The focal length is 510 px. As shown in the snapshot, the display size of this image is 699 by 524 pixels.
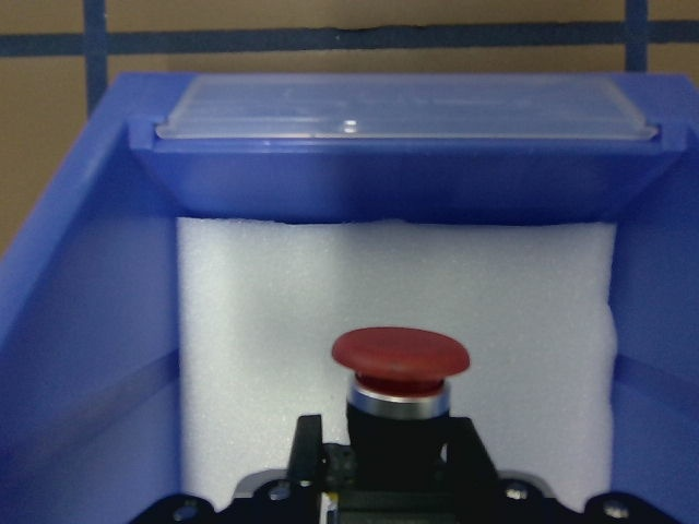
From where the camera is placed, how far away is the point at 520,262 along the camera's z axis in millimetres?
200

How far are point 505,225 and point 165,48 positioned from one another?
165 mm

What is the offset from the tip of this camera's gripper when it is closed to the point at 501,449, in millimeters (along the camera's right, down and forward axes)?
(47, 17, 43)

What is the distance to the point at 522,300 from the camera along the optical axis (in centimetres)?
20.0

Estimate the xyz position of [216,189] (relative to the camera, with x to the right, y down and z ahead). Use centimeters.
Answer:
(-5.0, -2.7, 18.5)

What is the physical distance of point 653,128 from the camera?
0.520ft

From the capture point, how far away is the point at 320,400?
0.20 metres

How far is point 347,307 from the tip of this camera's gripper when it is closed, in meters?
0.06

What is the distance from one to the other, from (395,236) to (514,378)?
74 mm

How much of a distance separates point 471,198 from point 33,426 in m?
0.15

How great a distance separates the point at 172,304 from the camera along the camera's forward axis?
19.5 cm

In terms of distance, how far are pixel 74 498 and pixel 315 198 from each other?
0.393 feet

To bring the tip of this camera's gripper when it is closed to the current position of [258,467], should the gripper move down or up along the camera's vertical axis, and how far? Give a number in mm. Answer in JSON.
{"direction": "down", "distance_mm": 25}

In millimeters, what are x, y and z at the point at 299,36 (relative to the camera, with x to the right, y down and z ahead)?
(-23, -99, 221)

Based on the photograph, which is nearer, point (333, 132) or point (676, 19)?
point (333, 132)

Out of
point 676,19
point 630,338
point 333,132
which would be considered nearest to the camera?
point 333,132

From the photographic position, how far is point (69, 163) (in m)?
0.15

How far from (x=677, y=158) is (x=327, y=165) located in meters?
0.11

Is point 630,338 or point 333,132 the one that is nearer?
point 333,132

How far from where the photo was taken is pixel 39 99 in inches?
8.83

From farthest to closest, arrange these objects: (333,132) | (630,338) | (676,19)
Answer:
(676,19) > (630,338) > (333,132)

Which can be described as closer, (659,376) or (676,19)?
(659,376)

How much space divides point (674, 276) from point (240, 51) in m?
0.19

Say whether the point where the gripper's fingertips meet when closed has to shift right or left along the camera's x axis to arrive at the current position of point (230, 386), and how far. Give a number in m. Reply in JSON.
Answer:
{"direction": "left", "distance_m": 0.061}

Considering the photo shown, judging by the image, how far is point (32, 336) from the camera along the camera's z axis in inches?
4.75

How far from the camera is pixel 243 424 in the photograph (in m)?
0.20

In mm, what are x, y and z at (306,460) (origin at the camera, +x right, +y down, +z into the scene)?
(-12, 50, 128)
